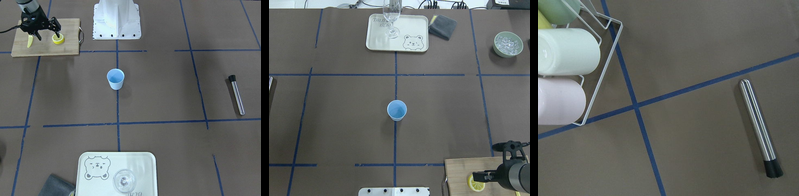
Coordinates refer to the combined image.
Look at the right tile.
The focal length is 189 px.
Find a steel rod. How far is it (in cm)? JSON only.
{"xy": [758, 122], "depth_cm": 39.8}
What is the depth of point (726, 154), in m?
0.403
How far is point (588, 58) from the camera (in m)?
0.289
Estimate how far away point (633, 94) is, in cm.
40.0
